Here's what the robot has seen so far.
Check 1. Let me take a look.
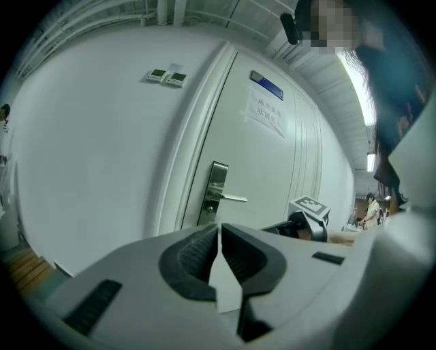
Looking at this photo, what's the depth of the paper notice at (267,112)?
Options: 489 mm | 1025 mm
489 mm
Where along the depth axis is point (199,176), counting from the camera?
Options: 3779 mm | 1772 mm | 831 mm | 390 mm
390 mm
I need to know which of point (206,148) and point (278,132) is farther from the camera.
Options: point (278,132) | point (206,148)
point (278,132)
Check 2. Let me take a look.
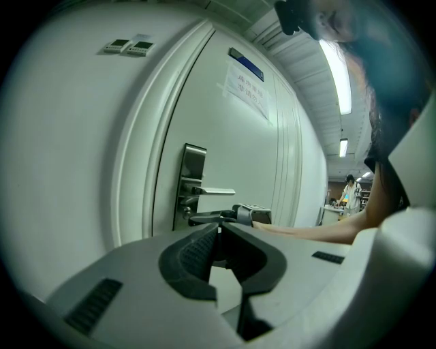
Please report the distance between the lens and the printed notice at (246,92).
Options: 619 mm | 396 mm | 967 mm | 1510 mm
396 mm
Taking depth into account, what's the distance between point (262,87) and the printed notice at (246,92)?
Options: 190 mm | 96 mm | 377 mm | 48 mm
190 mm
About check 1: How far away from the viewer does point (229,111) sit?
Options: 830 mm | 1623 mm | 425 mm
425 mm
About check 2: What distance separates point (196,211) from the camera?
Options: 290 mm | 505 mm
290 mm
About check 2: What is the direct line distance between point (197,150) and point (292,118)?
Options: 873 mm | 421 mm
873 mm
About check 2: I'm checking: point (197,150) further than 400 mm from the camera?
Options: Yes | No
No
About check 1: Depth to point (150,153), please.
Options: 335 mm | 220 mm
335 mm
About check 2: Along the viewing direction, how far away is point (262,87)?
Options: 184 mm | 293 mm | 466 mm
466 mm
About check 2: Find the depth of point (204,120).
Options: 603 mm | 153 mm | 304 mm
304 mm
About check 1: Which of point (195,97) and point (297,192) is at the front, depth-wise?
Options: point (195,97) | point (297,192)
point (195,97)
